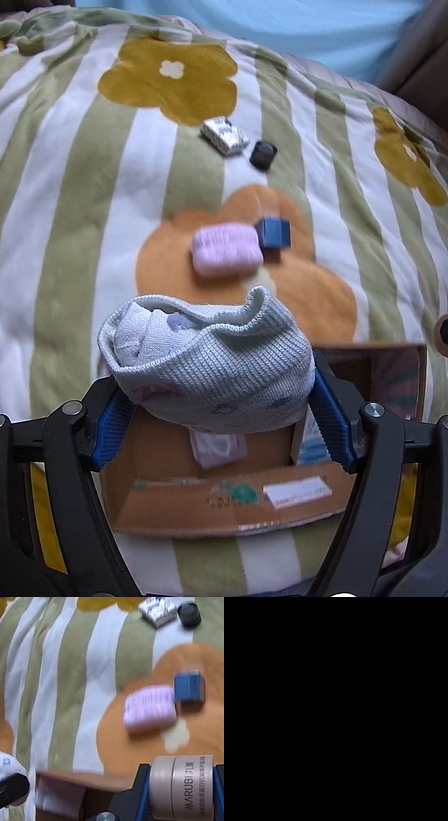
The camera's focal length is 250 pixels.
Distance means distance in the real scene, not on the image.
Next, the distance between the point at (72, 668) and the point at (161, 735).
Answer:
0.233 metres
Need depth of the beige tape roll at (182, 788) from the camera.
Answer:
0.103 metres
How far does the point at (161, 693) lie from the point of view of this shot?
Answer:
0.340 metres
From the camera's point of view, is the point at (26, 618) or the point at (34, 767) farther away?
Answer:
the point at (26, 618)
